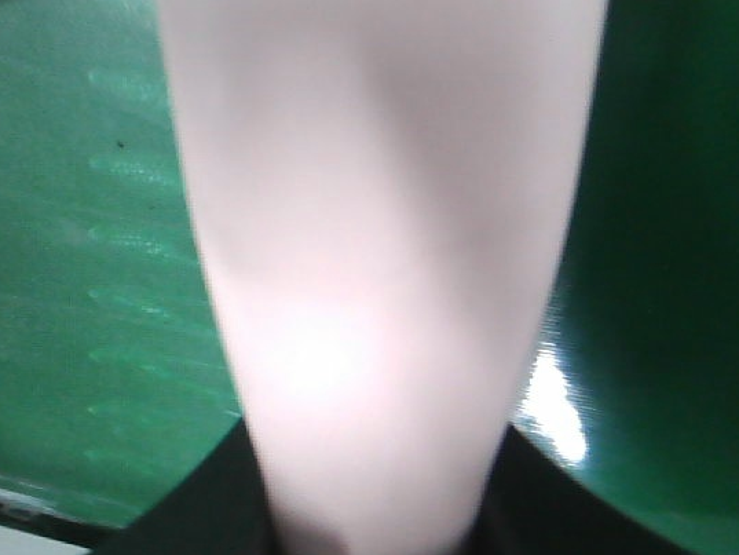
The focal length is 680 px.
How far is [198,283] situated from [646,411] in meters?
0.12

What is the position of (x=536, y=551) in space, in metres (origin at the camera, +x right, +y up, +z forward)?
(0.016, -0.027, 0.069)

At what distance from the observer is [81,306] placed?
7.29 inches

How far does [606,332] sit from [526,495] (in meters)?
0.10

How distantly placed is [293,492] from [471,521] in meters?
0.02

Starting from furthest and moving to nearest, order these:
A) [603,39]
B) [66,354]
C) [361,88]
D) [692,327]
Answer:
[66,354], [692,327], [603,39], [361,88]

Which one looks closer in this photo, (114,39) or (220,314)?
(220,314)

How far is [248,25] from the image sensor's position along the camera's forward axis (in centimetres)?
6.6

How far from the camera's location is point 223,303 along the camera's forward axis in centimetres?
8.1

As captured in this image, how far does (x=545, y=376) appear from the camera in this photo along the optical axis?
0.600ft

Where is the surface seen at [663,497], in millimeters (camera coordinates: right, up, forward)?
(83, -62, 199)

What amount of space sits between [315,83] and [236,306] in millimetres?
28

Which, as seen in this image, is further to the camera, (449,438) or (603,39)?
(603,39)

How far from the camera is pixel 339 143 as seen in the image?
0.07 m

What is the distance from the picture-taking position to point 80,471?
0.708 feet

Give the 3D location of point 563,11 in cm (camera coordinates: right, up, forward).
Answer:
(2.3, 3.1, 7.9)

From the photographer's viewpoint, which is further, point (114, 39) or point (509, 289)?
point (114, 39)

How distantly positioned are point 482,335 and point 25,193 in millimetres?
139

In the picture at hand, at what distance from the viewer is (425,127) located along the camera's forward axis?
68mm

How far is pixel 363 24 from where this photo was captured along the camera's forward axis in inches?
2.52

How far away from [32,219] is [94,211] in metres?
0.02

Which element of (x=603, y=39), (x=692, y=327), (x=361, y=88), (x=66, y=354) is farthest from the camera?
(x=66, y=354)

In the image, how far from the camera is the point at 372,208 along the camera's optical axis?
71mm
